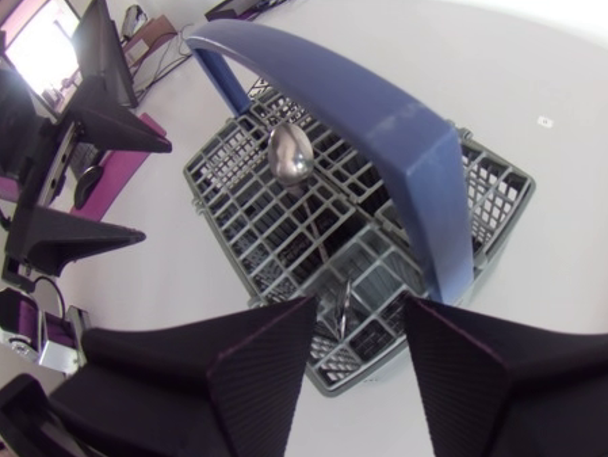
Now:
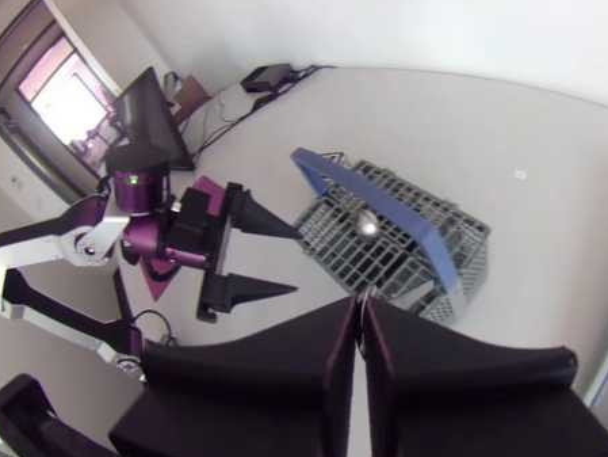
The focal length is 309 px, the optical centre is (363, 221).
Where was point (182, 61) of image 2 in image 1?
out of view
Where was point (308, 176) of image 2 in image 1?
[214, 77]
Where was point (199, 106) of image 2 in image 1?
[163, 43]
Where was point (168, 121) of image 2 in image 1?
[114, 50]
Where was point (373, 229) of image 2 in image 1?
[302, 165]
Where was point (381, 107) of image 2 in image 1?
[358, 32]
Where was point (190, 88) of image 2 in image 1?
[158, 27]
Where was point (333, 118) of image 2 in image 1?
hidden
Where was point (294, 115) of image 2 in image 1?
hidden
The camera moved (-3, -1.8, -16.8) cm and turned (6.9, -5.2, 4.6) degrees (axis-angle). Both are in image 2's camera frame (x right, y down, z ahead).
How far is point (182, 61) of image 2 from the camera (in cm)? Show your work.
Match in image 1: out of view, so can't triangulate
Depth by eye: about 175.8 cm
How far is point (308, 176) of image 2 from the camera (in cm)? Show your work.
Match in image 1: (214, 77)
Lens distortion: too large to triangulate
Depth by eye: about 38.1 cm
